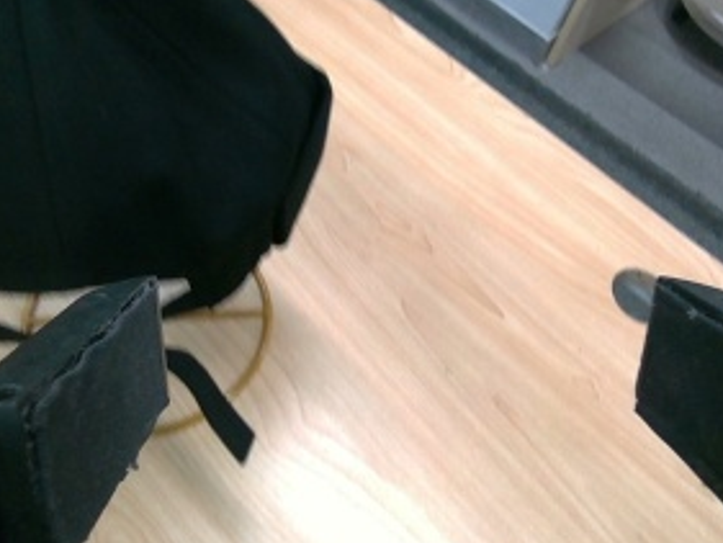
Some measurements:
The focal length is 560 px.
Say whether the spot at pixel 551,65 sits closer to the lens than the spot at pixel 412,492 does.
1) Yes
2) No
2)
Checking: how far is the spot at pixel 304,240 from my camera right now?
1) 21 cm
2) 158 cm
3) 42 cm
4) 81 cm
3)
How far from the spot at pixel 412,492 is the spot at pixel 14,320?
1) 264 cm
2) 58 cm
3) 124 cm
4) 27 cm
4)
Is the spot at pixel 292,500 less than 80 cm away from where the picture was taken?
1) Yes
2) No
1)
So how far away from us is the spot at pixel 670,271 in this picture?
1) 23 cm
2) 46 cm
2)
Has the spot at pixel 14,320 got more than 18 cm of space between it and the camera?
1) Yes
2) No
1)
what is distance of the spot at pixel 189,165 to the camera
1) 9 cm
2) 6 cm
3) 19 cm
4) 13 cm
3)
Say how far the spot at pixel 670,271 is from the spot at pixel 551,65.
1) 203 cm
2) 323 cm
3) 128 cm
3)
